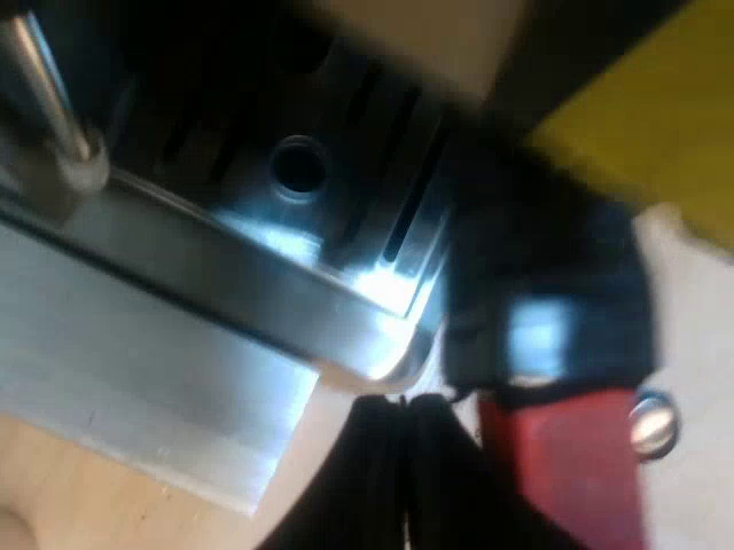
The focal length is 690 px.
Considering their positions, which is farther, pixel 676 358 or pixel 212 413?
pixel 676 358

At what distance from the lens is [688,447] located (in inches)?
12.75

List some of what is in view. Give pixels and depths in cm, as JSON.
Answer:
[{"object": "coffee machine", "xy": [287, 275], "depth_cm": 22.7}]

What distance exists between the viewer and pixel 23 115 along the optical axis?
0.16 m

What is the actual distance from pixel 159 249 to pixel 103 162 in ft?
0.14

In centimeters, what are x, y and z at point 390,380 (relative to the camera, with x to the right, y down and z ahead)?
(0.5, 3.1, 24.0)

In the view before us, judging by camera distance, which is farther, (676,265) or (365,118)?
(676,265)

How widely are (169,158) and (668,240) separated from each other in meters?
0.23

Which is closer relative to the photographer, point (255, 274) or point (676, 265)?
point (255, 274)

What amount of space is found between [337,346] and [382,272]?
0.096ft

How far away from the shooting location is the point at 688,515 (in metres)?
0.32

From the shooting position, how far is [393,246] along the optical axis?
0.774 ft

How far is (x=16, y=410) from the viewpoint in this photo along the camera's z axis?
205 mm

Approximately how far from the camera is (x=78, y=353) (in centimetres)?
21.2

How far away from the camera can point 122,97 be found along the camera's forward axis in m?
0.22

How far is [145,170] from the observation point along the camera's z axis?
0.22 metres

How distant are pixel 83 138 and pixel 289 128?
76 mm

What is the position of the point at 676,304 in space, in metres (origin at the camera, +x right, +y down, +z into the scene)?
(0.141, 0.005, 0.329)
